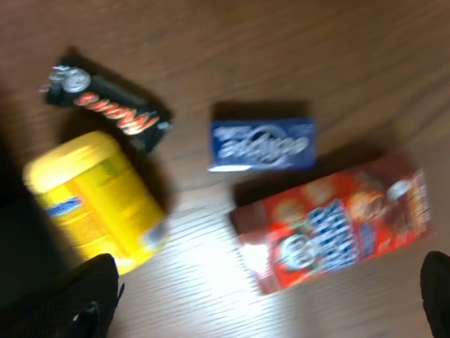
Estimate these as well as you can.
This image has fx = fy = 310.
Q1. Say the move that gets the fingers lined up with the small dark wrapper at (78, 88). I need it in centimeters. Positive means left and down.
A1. 12.9, -3.0

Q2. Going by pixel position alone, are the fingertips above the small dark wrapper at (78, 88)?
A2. no

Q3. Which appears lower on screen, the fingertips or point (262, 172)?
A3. the fingertips

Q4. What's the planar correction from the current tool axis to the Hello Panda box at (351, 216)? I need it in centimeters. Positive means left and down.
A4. -6.3, 5.9

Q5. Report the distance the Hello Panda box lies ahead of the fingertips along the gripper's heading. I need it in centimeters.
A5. 12.0

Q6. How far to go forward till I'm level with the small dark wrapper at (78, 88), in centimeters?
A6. 14.2

